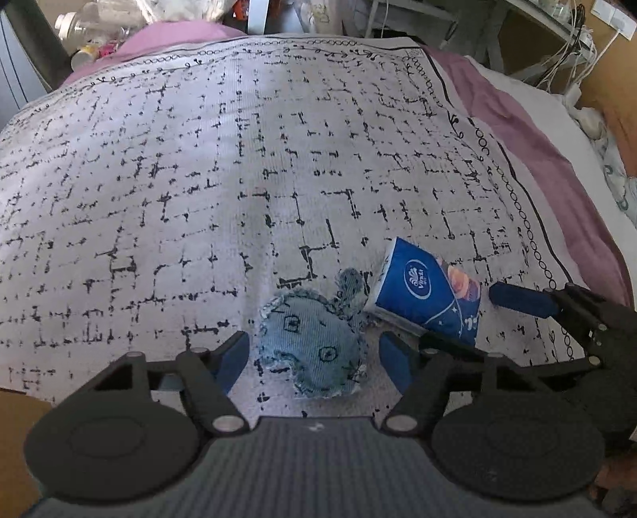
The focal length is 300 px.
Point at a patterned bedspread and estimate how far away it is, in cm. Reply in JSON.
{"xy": [182, 186], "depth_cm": 21.2}
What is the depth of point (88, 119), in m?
0.253
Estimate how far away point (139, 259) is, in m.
0.180
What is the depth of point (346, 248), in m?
0.196
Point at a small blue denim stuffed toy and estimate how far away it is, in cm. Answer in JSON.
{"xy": [313, 335], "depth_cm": 14.9}
